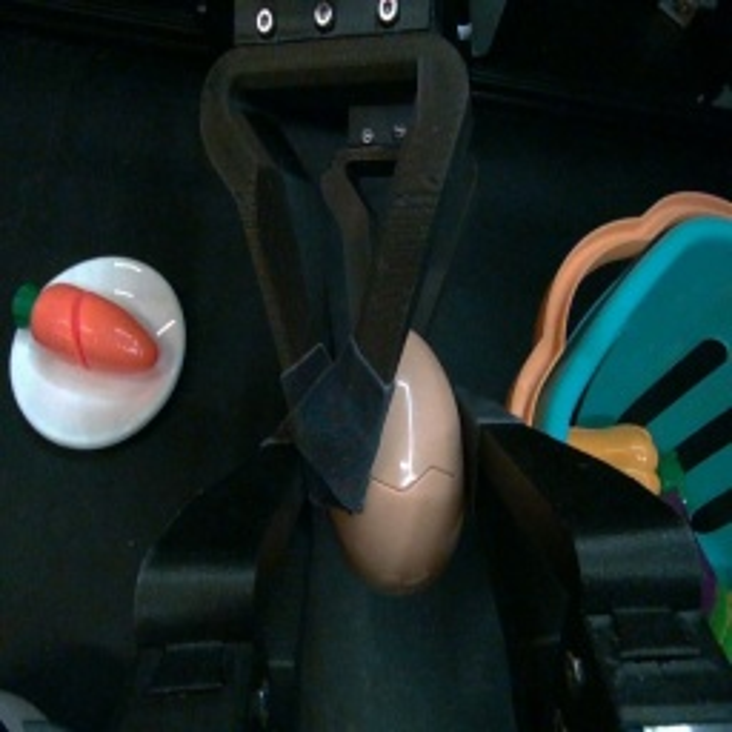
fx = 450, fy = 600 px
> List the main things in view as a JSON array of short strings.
["toy carrot", "white plate", "brown toy egg", "teal basket with orange handle", "black grippers"]
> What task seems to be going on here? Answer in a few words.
Handling toy food with grippers
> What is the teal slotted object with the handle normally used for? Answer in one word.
Carrying
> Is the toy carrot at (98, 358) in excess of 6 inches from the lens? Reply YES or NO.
YES
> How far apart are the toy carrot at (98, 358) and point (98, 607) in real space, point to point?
Around 4.3 inches
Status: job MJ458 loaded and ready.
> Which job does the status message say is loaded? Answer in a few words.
Job MJ458
